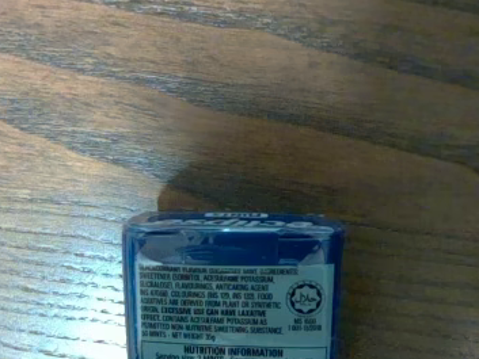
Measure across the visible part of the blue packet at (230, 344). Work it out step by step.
Physical size: about 3.7 cm
Endpoints: (129, 344), (335, 344)
Size in the image = 335 - 129 = 206 px
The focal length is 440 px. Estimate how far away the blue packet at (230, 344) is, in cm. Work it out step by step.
Distance = focal length * physical size / size in the image = 440 * 3.7 / 206 = 7.9 cm
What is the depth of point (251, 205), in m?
0.096
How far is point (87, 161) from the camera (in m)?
0.098
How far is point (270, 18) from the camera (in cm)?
8.9
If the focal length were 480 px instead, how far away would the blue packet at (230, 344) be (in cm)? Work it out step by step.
Distance = focal length * physical size / size in the image = 480 * 3.7 / 206 = 8.6 cm
